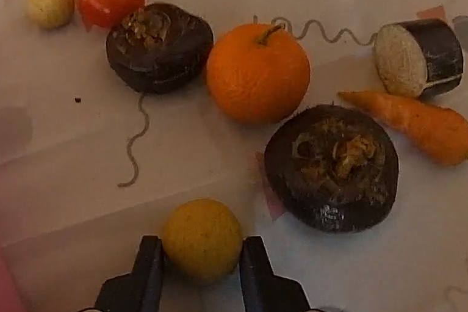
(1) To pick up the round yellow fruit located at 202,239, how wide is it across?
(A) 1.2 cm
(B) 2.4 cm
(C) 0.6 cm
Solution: (B)
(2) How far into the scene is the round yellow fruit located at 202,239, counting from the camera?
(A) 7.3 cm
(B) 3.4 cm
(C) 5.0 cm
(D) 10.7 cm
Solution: (D)
